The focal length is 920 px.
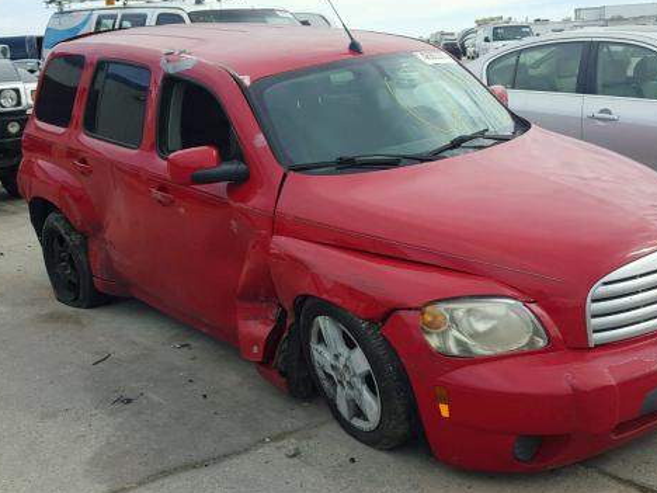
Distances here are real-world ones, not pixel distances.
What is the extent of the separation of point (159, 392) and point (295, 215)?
1340 mm

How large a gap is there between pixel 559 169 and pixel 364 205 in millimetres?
943

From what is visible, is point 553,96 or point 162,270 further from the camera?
point 553,96

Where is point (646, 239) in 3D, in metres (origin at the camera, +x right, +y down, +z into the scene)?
(1.20, -0.03, 3.43)

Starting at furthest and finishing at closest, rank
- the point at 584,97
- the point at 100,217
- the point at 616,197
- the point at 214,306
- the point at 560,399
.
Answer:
the point at 584,97 → the point at 100,217 → the point at 214,306 → the point at 616,197 → the point at 560,399

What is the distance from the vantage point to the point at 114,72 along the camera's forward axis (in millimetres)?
5339

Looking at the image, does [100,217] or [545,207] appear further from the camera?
[100,217]

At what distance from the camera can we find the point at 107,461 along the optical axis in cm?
396

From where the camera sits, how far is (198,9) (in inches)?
499

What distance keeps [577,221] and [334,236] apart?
0.97m

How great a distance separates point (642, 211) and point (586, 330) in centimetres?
68

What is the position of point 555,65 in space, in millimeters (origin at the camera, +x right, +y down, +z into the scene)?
(1912, -1528, 7693)

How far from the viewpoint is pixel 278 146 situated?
4.18m

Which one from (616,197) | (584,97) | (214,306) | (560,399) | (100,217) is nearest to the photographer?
(560,399)

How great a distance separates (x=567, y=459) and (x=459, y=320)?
661 millimetres

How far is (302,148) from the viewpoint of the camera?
418 centimetres

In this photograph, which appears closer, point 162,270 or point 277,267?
point 277,267

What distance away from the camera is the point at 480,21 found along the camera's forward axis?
3089 inches

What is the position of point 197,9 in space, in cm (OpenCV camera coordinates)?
(-180, -326, 1267)

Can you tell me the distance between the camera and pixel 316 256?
3.77 metres

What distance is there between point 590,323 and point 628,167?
4.10 feet

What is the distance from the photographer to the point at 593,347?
10.7 ft

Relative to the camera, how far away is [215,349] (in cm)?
523
